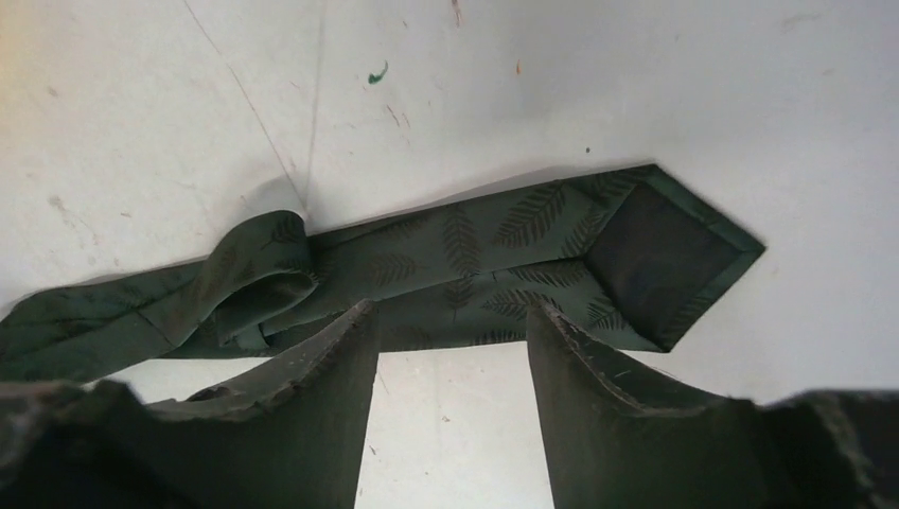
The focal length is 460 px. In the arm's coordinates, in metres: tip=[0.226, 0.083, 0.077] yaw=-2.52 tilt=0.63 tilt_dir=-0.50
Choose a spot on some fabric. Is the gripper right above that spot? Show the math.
Fabric: pixel (466, 260)
Spot straight below the gripper: (493, 252)
Error right in the image: about -0.012 m
Error up in the image: about -0.005 m
Image right, in the arm's axes = (cos(yaw), sin(yaw)) = (cos(-2.52), sin(-2.52)) = (-0.813, -0.582)
Image up, in the arm's axes = (-sin(yaw), cos(yaw)) = (0.582, -0.813)
Move = error right * image right + error up * image up = -0.012 * (-0.813, -0.582) + (-0.005) * (0.582, -0.813) = (0.007, 0.011) m
Goal = tip + move = (0.226, 0.083) + (0.007, 0.011) = (0.233, 0.094) m
Distance to move = sqrt(0.007^2 + 0.011^2) = 0.013 m
Lined up (within 0.02 m)? 0.013 < 0.02, so yes
